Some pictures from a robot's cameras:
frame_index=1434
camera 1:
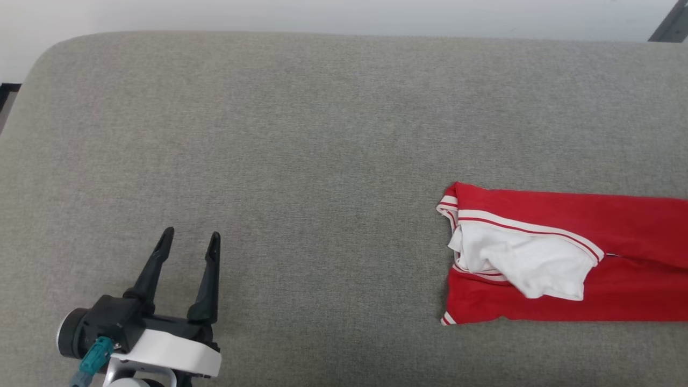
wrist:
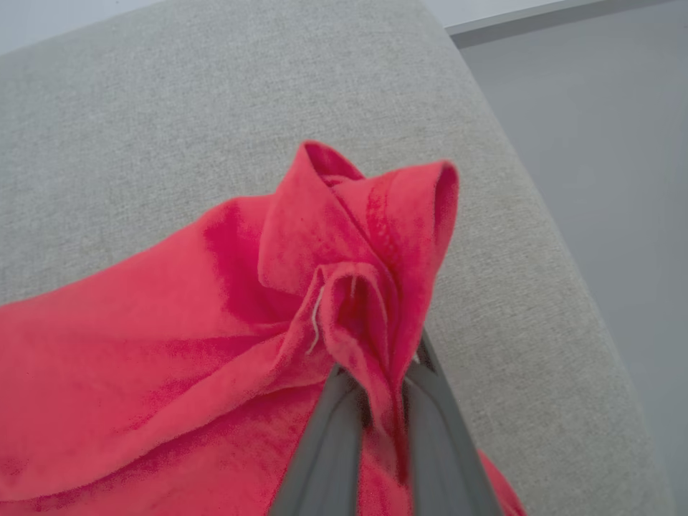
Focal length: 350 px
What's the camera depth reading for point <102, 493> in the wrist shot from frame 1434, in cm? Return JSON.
{"answer_cm": 15.2}

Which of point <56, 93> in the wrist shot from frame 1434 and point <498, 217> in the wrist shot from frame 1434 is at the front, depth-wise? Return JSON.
{"answer": "point <498, 217> in the wrist shot from frame 1434"}

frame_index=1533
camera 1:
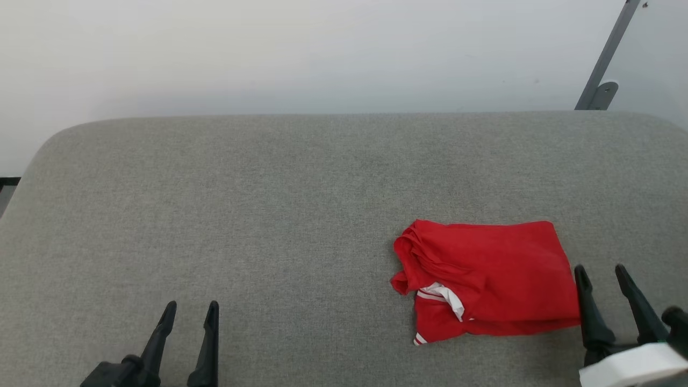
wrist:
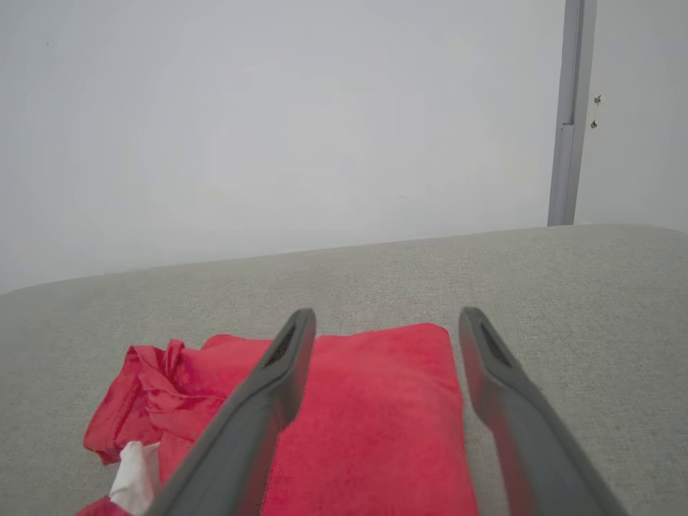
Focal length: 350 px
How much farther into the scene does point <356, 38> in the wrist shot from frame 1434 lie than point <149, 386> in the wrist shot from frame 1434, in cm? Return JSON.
{"answer_cm": 9.7}

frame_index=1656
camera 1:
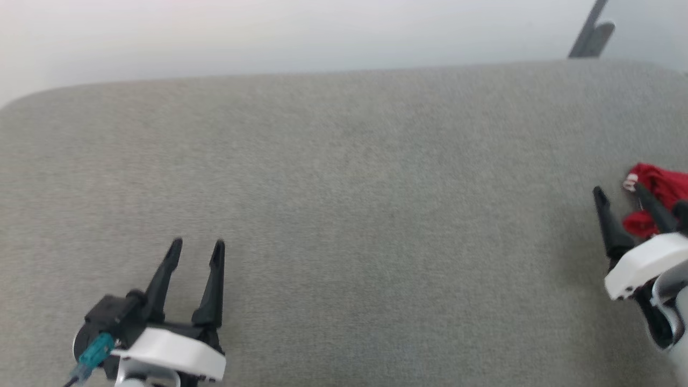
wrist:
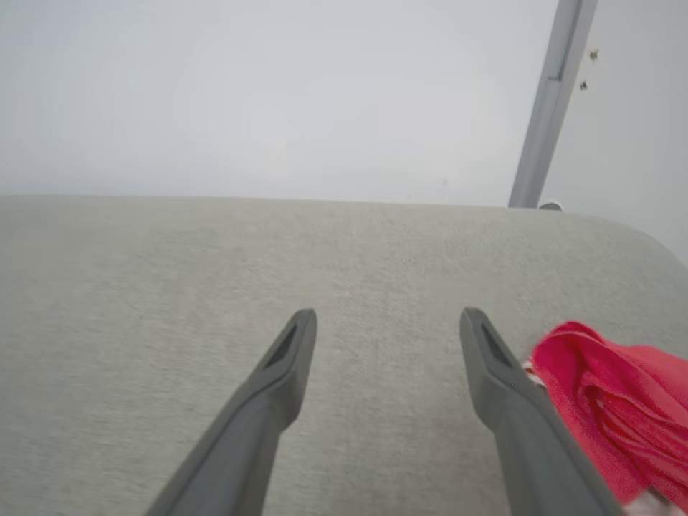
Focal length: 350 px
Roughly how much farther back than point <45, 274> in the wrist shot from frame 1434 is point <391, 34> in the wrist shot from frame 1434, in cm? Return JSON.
{"answer_cm": 5.4}

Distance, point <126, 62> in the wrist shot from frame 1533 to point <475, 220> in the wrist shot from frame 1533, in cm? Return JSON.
{"answer_cm": 63.3}

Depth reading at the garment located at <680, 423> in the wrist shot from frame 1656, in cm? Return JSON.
{"answer_cm": 12.6}

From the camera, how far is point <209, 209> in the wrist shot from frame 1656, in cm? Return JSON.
{"answer_cm": 36.6}

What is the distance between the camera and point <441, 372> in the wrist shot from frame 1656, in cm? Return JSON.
{"answer_cm": 20.6}

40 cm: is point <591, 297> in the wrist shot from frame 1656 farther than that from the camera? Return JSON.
{"answer": false}

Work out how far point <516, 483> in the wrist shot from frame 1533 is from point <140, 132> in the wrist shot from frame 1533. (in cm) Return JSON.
{"answer_cm": 73.4}

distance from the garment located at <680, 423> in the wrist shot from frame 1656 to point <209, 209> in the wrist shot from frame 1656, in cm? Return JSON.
{"answer_cm": 37.8}

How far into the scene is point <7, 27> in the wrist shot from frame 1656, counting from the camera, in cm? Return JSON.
{"answer_cm": 47.9}

